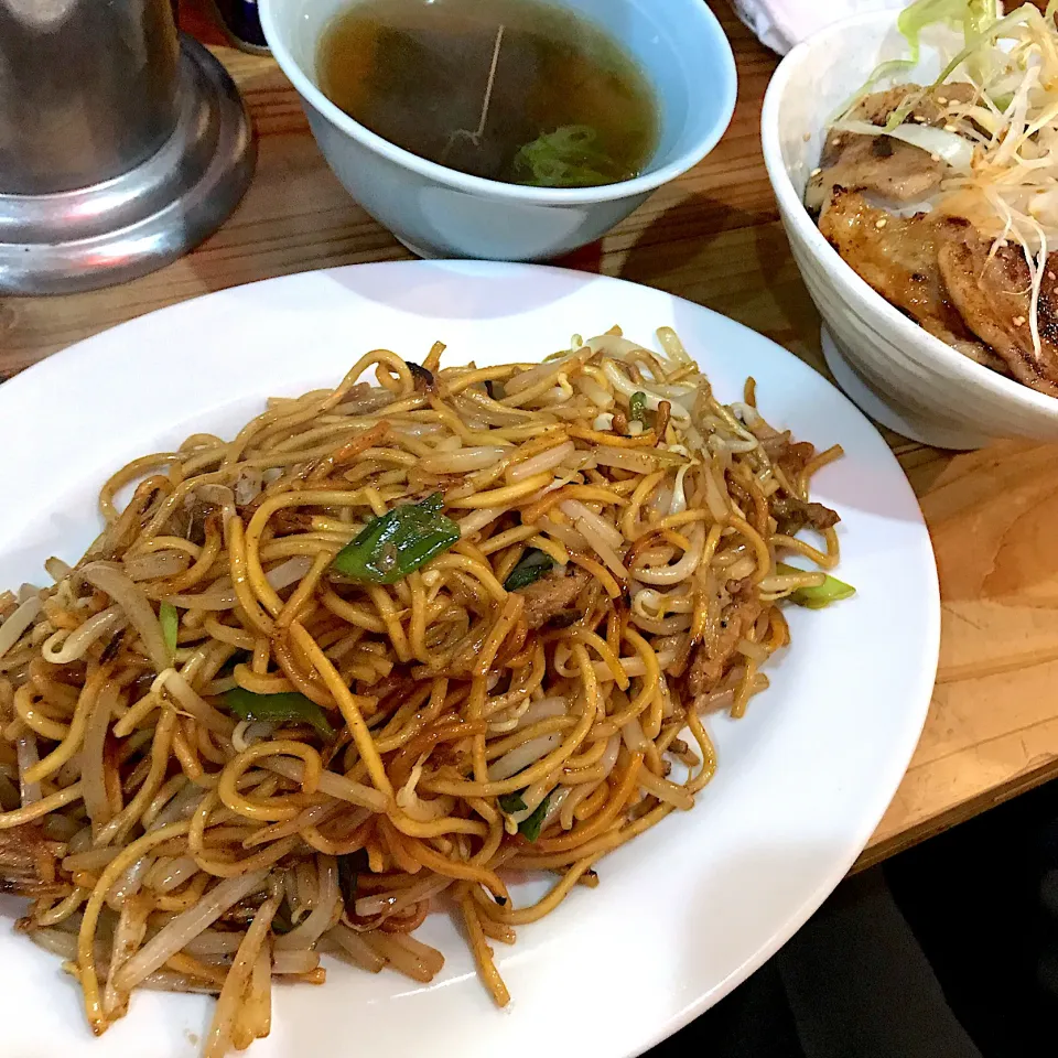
### Estimate depth: the bowl foot base seen at 893,412. [centimeters] Tell me briefly.
Somewhere near 43.7 cm.

### Estimate depth: the sliced green onion seen at 398,542. [centimeters] Tell me briefly.
Somewhere near 34.1 cm.

### What's the grasp width for the sliced green onion seen at 398,542, in centimeters? Tell me briefly.
It measures about 1.5 cm.

